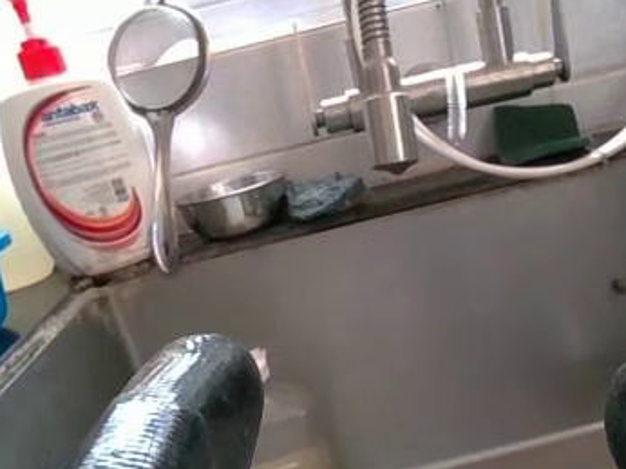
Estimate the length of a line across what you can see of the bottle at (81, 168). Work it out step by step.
True size ≈ 18.8 cm
Endpoints: (26, 1), (115, 269)
Size in pixels = √((115 − 26)² + (269 − 1)²) = 282 px
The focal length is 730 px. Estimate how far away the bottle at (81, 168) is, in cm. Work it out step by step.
Distance = focal length × true size / size in pixels = 730 × 18.8 / 282 = 48.7 cm
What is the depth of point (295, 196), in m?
0.535
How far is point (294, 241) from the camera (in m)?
0.527
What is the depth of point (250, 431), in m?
0.097
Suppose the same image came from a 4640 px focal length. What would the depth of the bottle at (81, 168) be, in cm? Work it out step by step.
Distance = focal length × true size / size in pixels = 4640 × 18.8 / 282 = 309.3 cm
